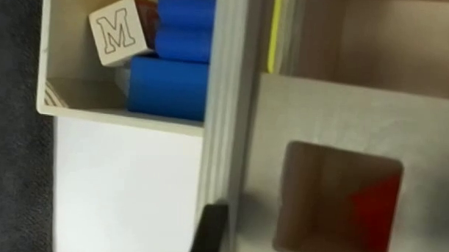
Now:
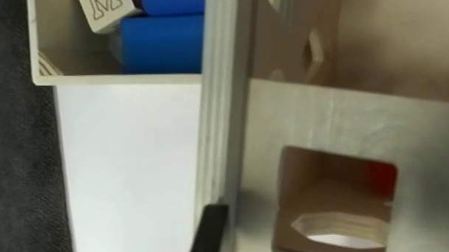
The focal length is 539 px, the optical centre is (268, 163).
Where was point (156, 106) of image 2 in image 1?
[155, 141]
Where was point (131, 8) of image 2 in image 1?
[143, 47]
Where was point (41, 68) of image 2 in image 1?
[46, 98]
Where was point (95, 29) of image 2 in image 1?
[104, 62]
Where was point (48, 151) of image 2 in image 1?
[41, 171]
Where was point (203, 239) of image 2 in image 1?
on the gripper
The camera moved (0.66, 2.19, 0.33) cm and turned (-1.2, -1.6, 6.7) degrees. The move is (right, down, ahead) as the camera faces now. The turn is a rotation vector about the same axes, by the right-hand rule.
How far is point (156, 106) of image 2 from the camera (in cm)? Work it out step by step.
In image 1: (155, 141)
Lens distortion: small
Without the rotation = (155, 141) rotated by (1.2, 1.6, -6.7) degrees = (168, 142)
Shift in y = 142 - 106 = 36 px
Pixels from centre = 142 - 163 = -21 px
Depth = (focal length * move down - pixels from centre * move ahead) / shift = (539 * 2.19 - (-21) * 0.33) / 36 = (1180.41 - (-6.93)) / 36 = 1187.34 / 36 = 33.0 cm
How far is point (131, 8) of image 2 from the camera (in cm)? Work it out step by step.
In image 1: (143, 47)
Lens distortion: small
Without the rotation = (143, 47) rotated by (1.2, 1.6, -6.7) degrees = (145, 50)
Shift in y = 50 - 8 = 42 px
Pixels from centre = 50 - 163 = -113 px
Depth = (focal length * move down - pixels from centre * move ahead) / shift = (539 * 2.19 - (-113) * 0.33) / 42 = (1180.41 - (-37.29)) / 42 = 1217.7 / 42 = 29.0 cm
